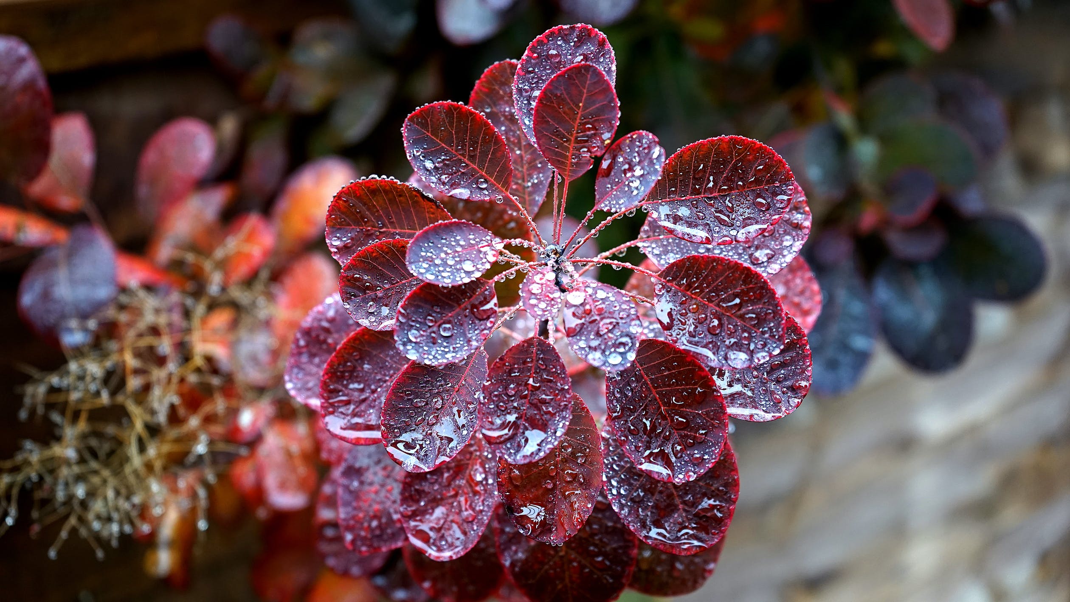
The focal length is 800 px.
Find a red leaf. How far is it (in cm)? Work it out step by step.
Position in the image: (513, 135)
Endpoints: (489, 66), (536, 212)
Apparent size = √((536 − 489)² + (212 − 66)²) = 153 px
True size ≈ 4.7 cm
Distance from the camera = focal length × true size / apparent size = 800 × 4.7 / 153 = 24.6 cm
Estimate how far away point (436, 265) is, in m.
0.212
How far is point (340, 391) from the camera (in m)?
0.233
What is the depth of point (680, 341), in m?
0.219
